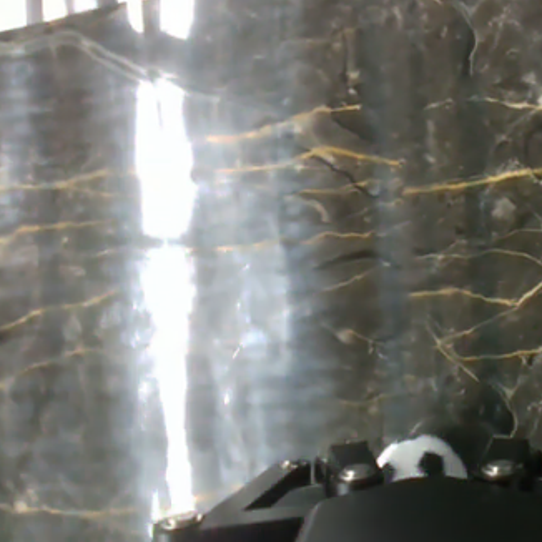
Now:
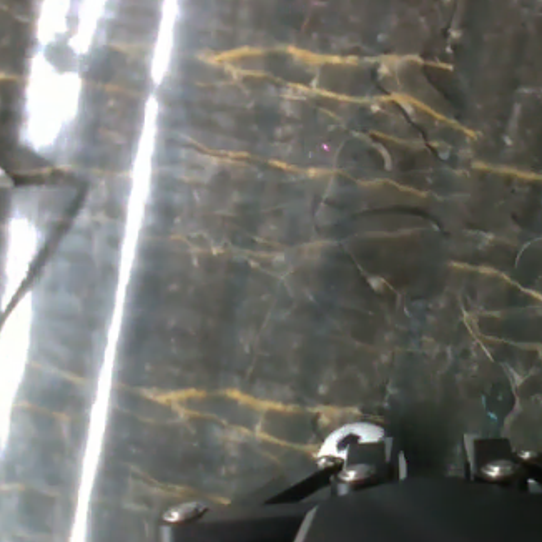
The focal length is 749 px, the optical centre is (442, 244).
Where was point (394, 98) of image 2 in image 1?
[314, 153]
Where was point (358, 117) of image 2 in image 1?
[285, 181]
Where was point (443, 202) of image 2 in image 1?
[386, 237]
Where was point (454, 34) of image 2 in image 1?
[353, 75]
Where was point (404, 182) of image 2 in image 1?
[344, 229]
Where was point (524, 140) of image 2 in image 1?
[445, 153]
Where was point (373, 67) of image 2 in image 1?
[287, 130]
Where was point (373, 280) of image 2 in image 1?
[341, 333]
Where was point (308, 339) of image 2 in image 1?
[296, 412]
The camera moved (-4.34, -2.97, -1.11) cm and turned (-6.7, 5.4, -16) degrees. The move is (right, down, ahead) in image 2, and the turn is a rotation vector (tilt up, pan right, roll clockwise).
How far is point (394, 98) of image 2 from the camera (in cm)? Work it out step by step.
Same point in image 1: (314, 153)
Lens distortion: small
With the camera's turn undone = (314, 153) rotated by (6.7, -5.4, 16) degrees = (281, 17)
Shift in x = 281 - 394 = -113 px
Pixels from centre = 281 - 442 = -161 px
Depth = (focal length * move right - pixels from centre * move ahead) / shift = (749 * (-4.34) - (-161) * (-1.11)) / (-113) = (-3250.66 - 178.71) / (-113) = -3429.37 / (-113) = 30.3 cm
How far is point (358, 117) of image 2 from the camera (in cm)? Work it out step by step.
Same point in image 1: (285, 181)
Lens distortion: small
With the camera's turn undone = (285, 181) rotated by (6.7, -5.4, 16) degrees = (244, 37)
Shift in x = 244 - 358 = -114 px
Pixels from centre = 244 - 442 = -198 px
Depth = (focal length * move right - pixels from centre * move ahead) / shift = (749 * (-4.34) - (-198) * (-1.11)) / (-114) = (-3250.66 - 219.78) / (-114) = -3470.44 / (-114) = 30.4 cm
